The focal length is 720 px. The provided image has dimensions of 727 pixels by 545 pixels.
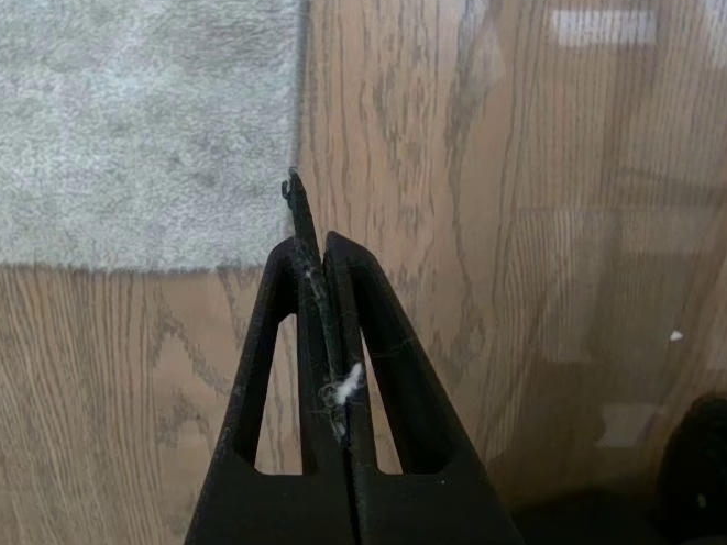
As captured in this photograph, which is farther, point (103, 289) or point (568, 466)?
point (568, 466)

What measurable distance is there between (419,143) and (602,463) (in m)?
0.31

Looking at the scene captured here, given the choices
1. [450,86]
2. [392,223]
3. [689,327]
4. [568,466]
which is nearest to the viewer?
[450,86]

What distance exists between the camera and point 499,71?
465 mm

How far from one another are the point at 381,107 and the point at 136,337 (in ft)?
0.79

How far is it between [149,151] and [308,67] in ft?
0.37

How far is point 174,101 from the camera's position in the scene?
42.7 centimetres

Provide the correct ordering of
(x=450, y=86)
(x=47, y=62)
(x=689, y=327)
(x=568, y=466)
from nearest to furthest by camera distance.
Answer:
(x=47, y=62), (x=450, y=86), (x=689, y=327), (x=568, y=466)

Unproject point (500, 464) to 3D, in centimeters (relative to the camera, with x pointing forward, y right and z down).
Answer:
(58.8, 10.7, 15.5)

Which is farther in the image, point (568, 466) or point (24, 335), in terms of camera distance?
point (568, 466)

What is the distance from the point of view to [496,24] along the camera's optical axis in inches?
17.86

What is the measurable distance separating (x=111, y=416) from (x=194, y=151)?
0.23 metres

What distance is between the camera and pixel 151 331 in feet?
1.67

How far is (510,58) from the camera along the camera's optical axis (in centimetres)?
46.3

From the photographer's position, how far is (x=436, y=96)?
0.47m

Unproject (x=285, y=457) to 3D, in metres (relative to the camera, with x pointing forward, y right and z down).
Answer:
(0.562, -0.064, 0.149)

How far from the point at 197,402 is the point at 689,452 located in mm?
369

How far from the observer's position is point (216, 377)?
53.1 centimetres

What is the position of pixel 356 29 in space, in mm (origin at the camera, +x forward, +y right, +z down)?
(444, -6, -149)

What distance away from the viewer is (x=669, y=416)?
1.919 ft

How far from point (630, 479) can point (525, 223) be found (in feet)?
0.81

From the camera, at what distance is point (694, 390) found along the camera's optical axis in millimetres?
577
